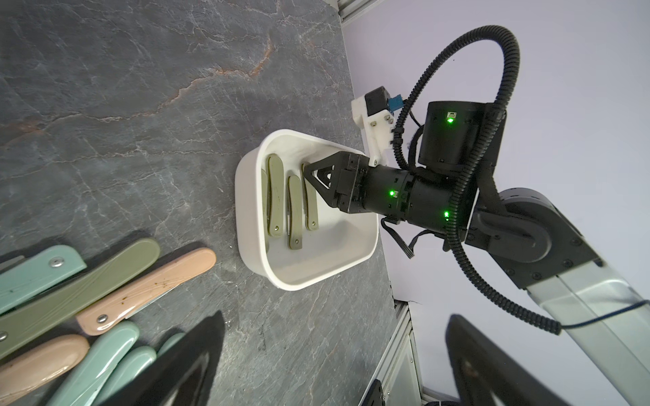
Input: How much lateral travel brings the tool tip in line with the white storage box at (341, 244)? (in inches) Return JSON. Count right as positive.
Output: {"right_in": 1.0}
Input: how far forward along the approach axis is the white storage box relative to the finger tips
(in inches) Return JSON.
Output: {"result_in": 10.3}
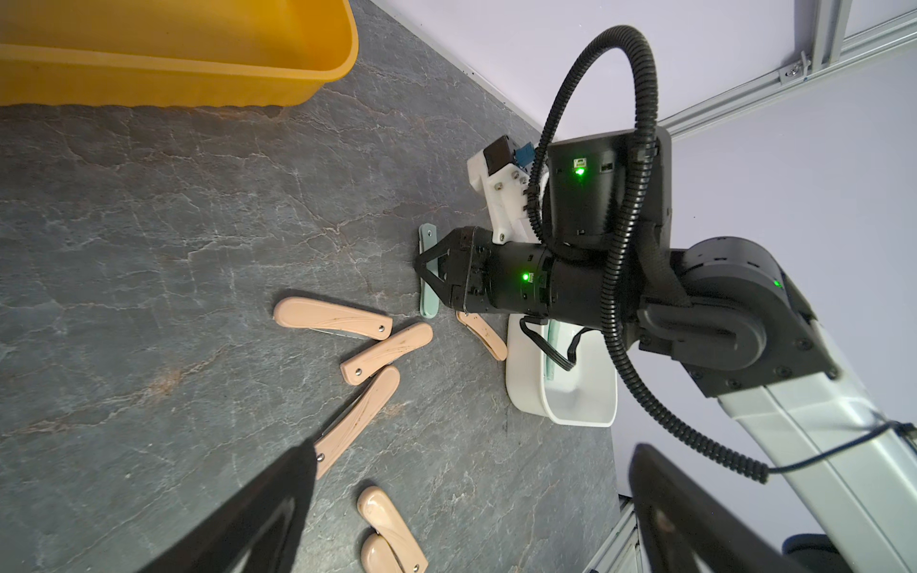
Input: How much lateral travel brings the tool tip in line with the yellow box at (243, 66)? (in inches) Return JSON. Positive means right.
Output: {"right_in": -5.1}
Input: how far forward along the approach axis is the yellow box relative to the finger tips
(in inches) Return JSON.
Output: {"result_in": 6.4}
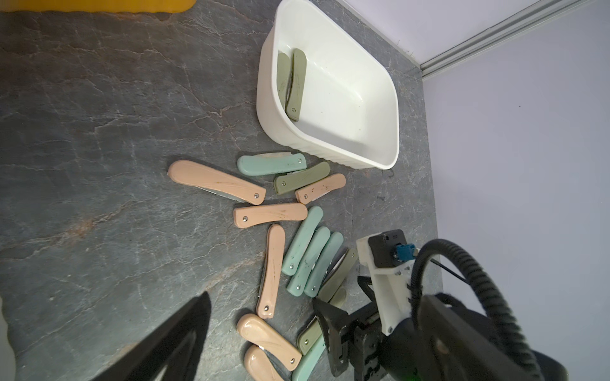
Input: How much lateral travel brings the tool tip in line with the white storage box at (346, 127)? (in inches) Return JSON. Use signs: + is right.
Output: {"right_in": 2.7}
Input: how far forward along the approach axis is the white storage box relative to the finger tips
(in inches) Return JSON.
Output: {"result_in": 12.7}
